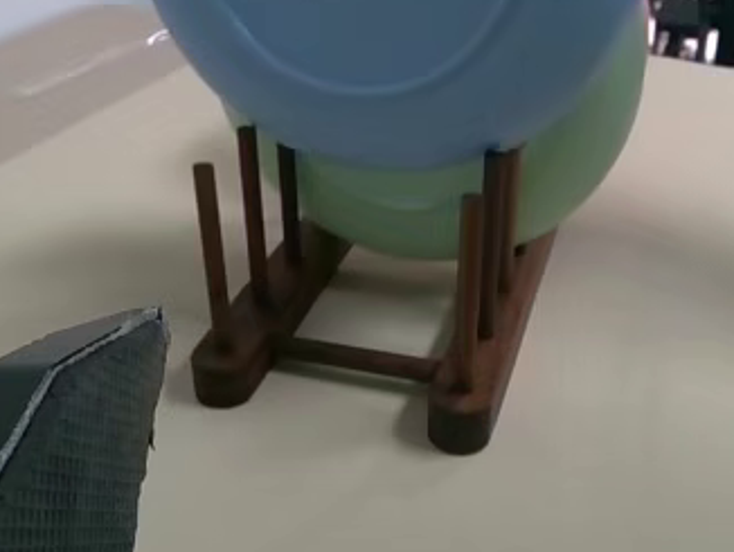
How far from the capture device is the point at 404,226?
384mm

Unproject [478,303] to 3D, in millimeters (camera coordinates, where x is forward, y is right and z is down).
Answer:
(327, 41, 10)

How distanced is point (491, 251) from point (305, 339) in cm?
8.8

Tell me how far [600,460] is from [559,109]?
0.123 m

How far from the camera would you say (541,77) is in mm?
272

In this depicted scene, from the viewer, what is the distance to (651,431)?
324 mm

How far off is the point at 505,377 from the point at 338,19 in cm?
14.8

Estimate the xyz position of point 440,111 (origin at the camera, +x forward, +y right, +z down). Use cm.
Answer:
(28.3, 2.4, -5.3)

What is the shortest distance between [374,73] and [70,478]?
22.2 cm

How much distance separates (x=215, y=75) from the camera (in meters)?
0.304

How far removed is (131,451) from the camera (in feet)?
0.299

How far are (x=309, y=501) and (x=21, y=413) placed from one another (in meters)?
0.234

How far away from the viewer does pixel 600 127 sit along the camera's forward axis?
345 mm

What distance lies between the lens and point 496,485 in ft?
0.989

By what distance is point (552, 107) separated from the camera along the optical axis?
0.286 meters

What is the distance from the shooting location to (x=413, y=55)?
0.274 metres

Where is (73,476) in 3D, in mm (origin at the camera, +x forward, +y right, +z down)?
(76, -25, 17)

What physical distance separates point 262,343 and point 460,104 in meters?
0.130
